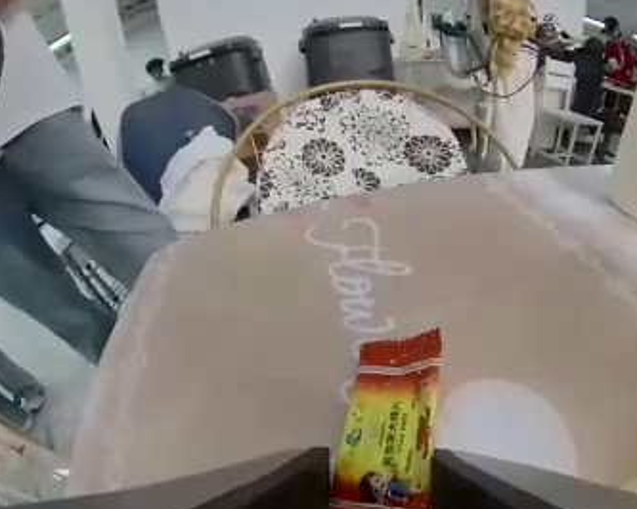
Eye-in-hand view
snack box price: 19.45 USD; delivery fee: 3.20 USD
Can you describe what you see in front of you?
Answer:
A red and yellow snack packet lies on a cloth-covered table between your gripper's dark fingers, with a round-backed floral chair, dark bins and a person in jeans beyond it.
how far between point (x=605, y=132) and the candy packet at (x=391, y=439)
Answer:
about 306.6 centimeters
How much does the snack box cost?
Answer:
19.45 USD
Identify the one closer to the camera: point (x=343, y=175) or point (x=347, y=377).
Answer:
point (x=347, y=377)
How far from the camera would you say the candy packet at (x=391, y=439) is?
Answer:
about 9.6 centimeters
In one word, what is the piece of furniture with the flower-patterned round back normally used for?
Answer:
Sitting
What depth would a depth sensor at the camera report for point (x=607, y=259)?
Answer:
about 14.2 centimeters
